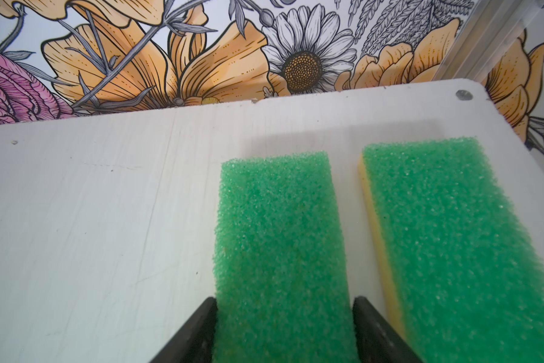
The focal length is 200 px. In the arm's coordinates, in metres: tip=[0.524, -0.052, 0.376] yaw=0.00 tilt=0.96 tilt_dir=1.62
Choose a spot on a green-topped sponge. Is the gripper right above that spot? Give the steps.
Green-topped sponge: pixel (277, 225)
Going straight down, the gripper lands at: (287, 305)
Offset right in the picture: about -0.005 m
Offset up in the picture: about 0.034 m
Picture right, in the arm's axes = (cos(yaw), sin(yaw)) = (cos(0.00), sin(0.00)) = (1.000, 0.000)
Picture up, in the arm's axes = (-sin(yaw), cos(yaw)) = (0.000, 1.000)
Move = offset right * picture right + offset up * picture up = -0.005 * (1.000, 0.000) + 0.034 * (0.000, 1.000) = (-0.005, 0.034) m
Target = tip + move = (0.524, -0.052) + (-0.005, 0.034) = (0.519, -0.018) m
Length of the move = sqrt((-0.005)^2 + 0.034^2) = 0.034 m
Lined up (within 0.02 m)? 0.034 >= 0.02, so no
